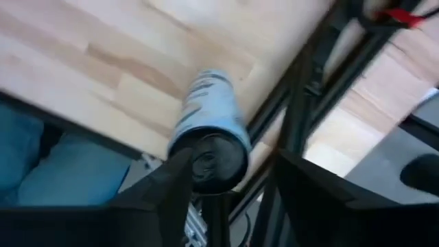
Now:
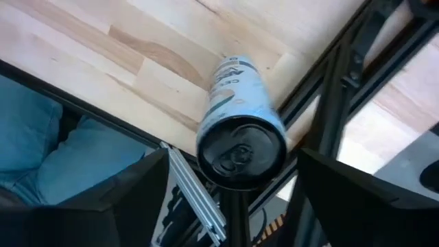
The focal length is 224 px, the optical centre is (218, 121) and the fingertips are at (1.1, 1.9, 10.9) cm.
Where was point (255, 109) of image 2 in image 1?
[219, 120]
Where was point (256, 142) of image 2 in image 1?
[220, 150]
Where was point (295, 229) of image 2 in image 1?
[265, 231]
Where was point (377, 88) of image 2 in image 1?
[339, 95]
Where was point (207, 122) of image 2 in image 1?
[176, 132]
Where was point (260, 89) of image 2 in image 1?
[228, 100]
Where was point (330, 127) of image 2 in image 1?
[296, 132]
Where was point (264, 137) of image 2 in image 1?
[227, 145]
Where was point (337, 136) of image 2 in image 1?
[302, 140]
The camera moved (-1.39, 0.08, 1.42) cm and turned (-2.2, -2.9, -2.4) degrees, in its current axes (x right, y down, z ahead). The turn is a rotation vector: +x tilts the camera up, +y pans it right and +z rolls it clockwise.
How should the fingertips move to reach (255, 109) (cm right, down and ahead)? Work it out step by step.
Same point in image 1: (219, 120)
Lens distortion: small
Corrected for the turn = (219, 120) rotated by (2.2, 2.9, 2.4) degrees = (231, 112)
Parallax in x = 231 − 255 = -24 px
Pixels from centre = 231 − 218 = 13 px
Depth = (focal length × move right − pixels from centre × move ahead) ÷ parallax = (224 × (-1.39) − 13 × 1.42) ÷ (-24) = (-311.36 − 18.46) ÷ (-24) = -329.82 ÷ (-24) = 13.7 cm
Right of the camera = (x − centre x) × depth ÷ focal length = (255 − 218) × 13.7 ÷ 224 = 2.3 cm
Down from the camera = (y − centre y) × depth ÷ focal length = (109 − 121) × 13.7 ÷ 224 = -0.7 cm
Offset = (right, down, depth) − fingertips = (2.3, -0.7, 13.7) − (1.1, 1.9, 10.9) = (1.2, -2.6, 2.8) cm
Between the fingers? no
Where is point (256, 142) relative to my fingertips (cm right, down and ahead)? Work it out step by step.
Same point in image 1: (220, 150)
Lens distortion: small
Corrected for the turn = (220, 150) rotated by (2.2, 2.9, 2.4) degrees = (230, 142)
Parallax in x = 230 − 256 = -26 px
Pixels from centre = 230 − 218 = 12 px
Depth = (focal length × move right − pixels from centre × move ahead) ÷ parallax = (224 × (-1.39) − 12 × 1.42) ÷ (-26) = (-311.36 − 17.04) ÷ (-26) = -328.4 ÷ (-26) = 12.6 cm
Right of the camera = (x − centre x) × depth ÷ focal length = (256 − 218) × 12.6 ÷ 224 = 2.1 cm
Down from the camera = (y − centre y) × depth ÷ focal length = (142 − 121) × 12.6 ÷ 224 = 1.2 cm
Offset = (right, down, depth) − fingertips = (2.1, 1.2, 12.6) − (1.1, 1.9, 10.9) = (1.0, -0.7, 1.7) cm
Between the fingers? no
